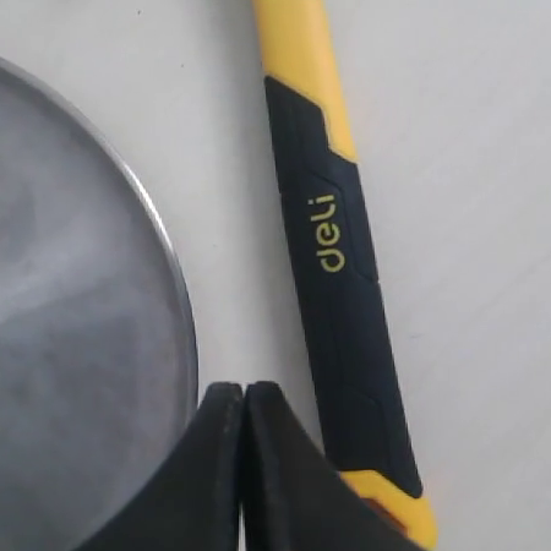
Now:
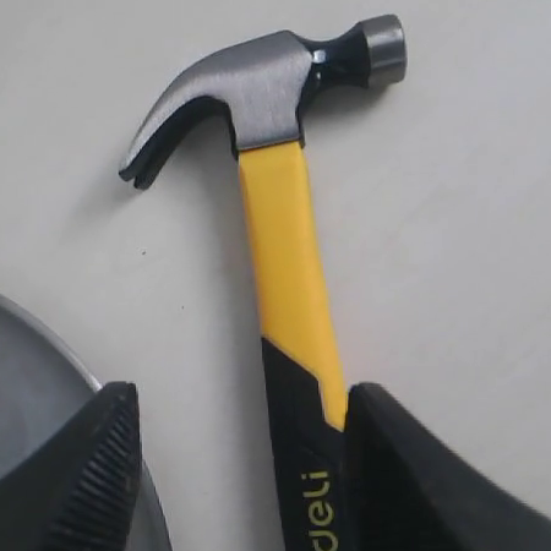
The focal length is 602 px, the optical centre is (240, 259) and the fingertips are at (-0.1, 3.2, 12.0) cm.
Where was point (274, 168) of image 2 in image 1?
out of view
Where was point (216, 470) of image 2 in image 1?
[224, 222]
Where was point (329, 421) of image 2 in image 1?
[334, 147]
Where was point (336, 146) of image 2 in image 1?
out of view
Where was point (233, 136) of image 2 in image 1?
out of view
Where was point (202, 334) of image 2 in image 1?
[204, 92]
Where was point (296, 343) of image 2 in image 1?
[299, 74]
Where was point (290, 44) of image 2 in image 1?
out of view
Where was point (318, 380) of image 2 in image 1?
[322, 108]
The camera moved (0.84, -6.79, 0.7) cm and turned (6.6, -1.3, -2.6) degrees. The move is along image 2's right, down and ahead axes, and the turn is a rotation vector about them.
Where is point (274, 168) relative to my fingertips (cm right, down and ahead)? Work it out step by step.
Match in image 1: out of view, so can't triangulate
Depth ≈ 21.5 cm
Right of the camera = (x - centre x) × depth / focal length = (274 - 240) × 21.5 / 602 = 1.2 cm
Down from the camera = (y - centre y) × depth / focal length = (168 - 259) × 21.5 / 602 = -3.2 cm
From the fingertips = (right, down, depth) - fingertips = (1.2, -3.2, 21.5) - (-0.1, 3.2, 12.0) = (1.3, -6.4, 9.5) cm
Between the fingers? no
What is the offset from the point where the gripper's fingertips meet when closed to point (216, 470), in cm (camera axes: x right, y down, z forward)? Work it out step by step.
Match in image 1: (224, 222)
Lens distortion: small
With the camera's turn undone = (224, 222) rotated by (-6.6, 1.3, 2.6) degrees = (238, 291)
Parallax in y = 291 - 470 = -179 px
Pixels from centre = 291 - 259 = 32 px
Depth = (focal length × move down - pixels from centre × move ahead) / parallax = (602 × (-6.79) - 32 × 0.7) / (-179) = (-4087.58 - 22.4) / (-179) = -4109.98 / (-179) = 23.0 cm
Right of the camera = (x - centre x) × depth / focal length = (216 - 240) × 23.0 / 602 = -0.9 cm
Down from the camera = (y - centre y) × depth / focal length = (470 - 259) × 23.0 / 602 = 8.1 cm
From the fingertips = (right, down, depth) - fingertips = (-0.9, 8.1, 23.0) - (-0.1, 3.2, 12.0) = (-0.8, 4.9, 11.0) cm
Between the fingers? no
